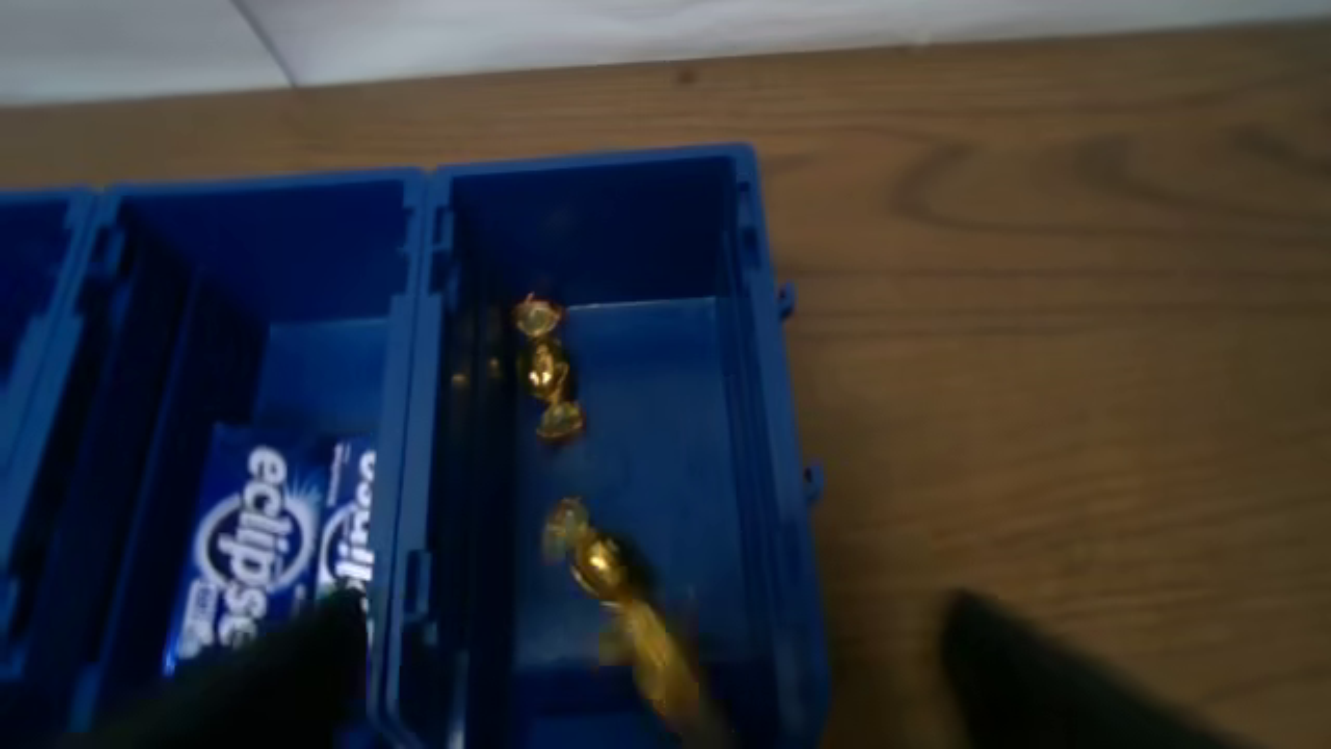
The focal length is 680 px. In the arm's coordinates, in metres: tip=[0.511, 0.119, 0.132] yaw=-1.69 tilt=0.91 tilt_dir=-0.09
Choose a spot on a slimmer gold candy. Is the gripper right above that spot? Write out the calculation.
Slimmer gold candy: at (543, 360)
Spot straight below the gripper: (673, 636)
Error right in the image ≈ -0.051 m
Error up in the image ≈ 0.097 m
Image right, in the arm's axes = (cos(yaw), sin(yaw)) = (cos(-1.69), sin(-1.69)) = (-0.119, -0.993)
Image up, in the arm's axes = (-sin(yaw), cos(yaw)) = (0.993, -0.119)
Move = error right × image right + error up × image up = -0.051 × (-0.119, -0.993) + 0.097 × (0.993, -0.119) = (0.102, 0.039) m
New position = tip + move = (0.511, 0.119) + (0.102, 0.039) = (0.613, 0.158) m
Length of the move = √(0.102² + 0.039²) = 0.109 m
Lined up (within 0.02 m)? 0.109 ≥ 0.02, so no
